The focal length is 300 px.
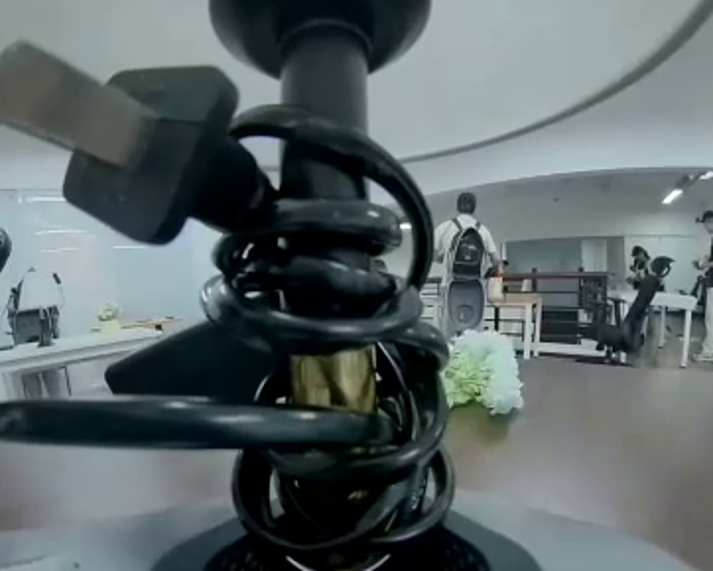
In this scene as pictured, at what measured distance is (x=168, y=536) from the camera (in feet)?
0.434

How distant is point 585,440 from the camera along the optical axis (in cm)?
21.3

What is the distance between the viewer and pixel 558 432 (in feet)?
0.772

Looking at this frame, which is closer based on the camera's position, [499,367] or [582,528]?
[582,528]

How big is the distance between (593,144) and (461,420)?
3926 millimetres

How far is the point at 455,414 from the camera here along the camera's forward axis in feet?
1.002

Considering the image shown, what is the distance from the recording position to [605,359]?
223.3 cm

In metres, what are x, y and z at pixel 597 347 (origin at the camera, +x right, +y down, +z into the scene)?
(2.246, 0.507, 2.270)

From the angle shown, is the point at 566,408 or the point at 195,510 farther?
the point at 566,408

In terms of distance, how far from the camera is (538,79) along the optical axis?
2750 millimetres

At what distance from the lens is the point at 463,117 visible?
3.465 metres

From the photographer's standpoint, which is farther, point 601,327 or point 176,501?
point 601,327

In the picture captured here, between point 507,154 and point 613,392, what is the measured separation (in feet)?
12.654

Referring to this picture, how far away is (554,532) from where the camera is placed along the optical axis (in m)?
0.120

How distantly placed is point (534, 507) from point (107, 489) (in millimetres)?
339

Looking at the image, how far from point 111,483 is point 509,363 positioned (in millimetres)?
419

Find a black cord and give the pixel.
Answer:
[324, 426]

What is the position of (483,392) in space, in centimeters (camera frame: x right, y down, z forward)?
(14.3, 11.7, 30.1)
